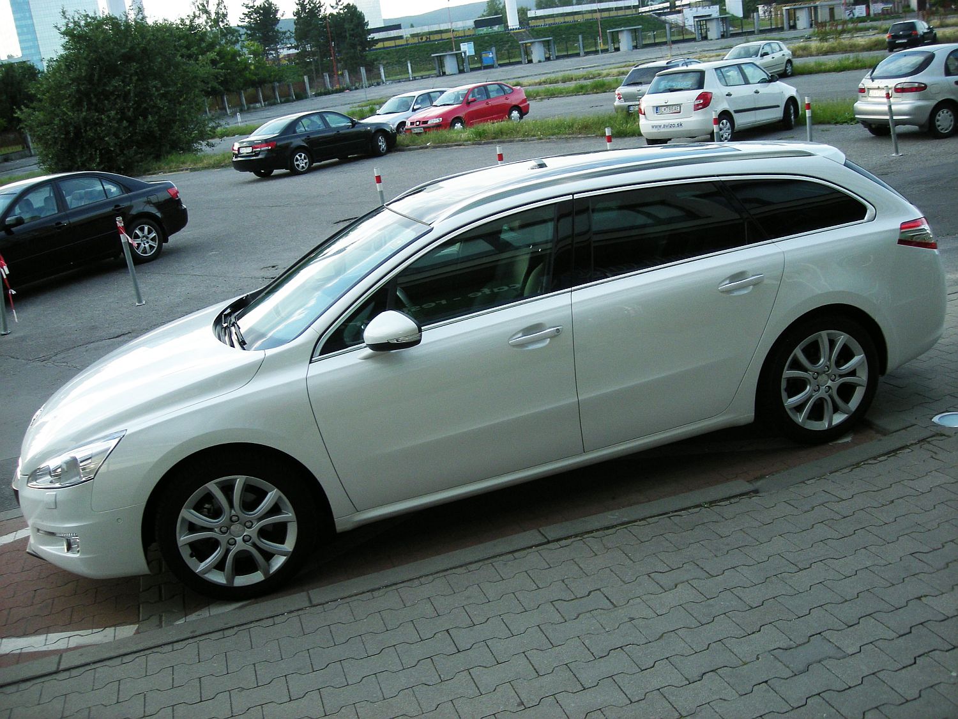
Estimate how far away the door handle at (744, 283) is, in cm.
440.5
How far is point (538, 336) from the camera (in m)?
4.157
